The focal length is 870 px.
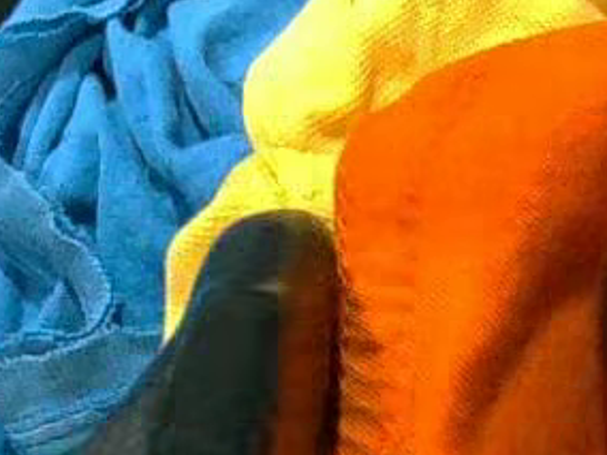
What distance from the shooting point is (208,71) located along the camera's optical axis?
0.180 metres

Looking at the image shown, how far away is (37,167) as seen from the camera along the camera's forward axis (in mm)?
196

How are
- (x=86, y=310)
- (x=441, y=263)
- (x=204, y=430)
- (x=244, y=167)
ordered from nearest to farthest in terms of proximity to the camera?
(x=204, y=430) → (x=441, y=263) → (x=244, y=167) → (x=86, y=310)

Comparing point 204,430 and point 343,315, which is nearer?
point 204,430

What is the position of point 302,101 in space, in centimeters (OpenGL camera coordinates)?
(0.0, 1.8, -12.3)

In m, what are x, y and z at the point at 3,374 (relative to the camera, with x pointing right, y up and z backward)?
(-0.053, -0.026, -0.166)

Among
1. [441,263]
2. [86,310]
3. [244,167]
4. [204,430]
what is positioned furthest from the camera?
[86,310]

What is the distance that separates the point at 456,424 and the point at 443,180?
0.025m

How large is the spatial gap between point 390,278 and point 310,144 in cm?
3.7

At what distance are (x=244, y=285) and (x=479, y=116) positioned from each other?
0.031 m

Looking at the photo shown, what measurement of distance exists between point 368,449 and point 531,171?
32 mm

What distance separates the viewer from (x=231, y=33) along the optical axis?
0.617 ft

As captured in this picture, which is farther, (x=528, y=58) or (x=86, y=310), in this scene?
(x=86, y=310)

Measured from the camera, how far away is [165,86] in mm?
184

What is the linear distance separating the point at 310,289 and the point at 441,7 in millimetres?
63

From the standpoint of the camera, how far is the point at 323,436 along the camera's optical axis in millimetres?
81

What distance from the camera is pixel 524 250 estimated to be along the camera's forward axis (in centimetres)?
8.5

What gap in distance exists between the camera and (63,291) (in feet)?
0.600

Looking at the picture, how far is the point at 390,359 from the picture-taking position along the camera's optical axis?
0.278 feet

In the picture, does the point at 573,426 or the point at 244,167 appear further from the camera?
the point at 244,167

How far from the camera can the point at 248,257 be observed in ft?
0.282

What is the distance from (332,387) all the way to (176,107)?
110 mm

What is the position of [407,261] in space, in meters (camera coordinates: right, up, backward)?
(0.011, -0.003, -0.087)
